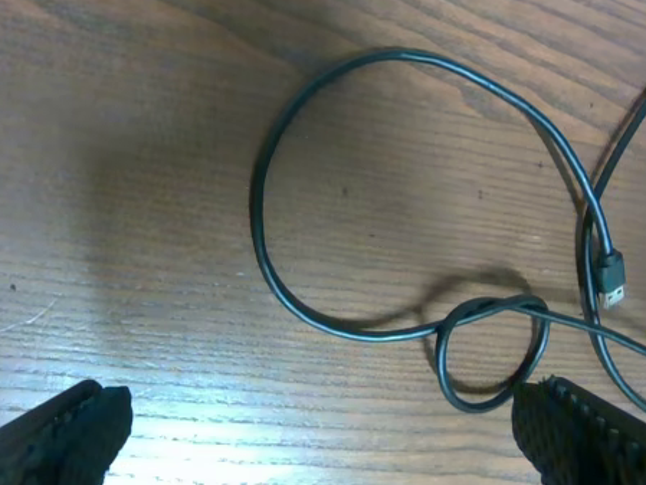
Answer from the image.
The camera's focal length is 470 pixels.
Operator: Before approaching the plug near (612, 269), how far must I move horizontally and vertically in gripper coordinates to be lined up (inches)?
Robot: Right: 5.6 in, then down: 1.5 in.
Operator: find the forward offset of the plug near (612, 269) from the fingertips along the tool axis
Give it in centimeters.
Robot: 12.9 cm.
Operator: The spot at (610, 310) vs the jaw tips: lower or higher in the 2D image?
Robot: Higher.
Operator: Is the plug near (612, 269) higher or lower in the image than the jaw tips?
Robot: Higher.
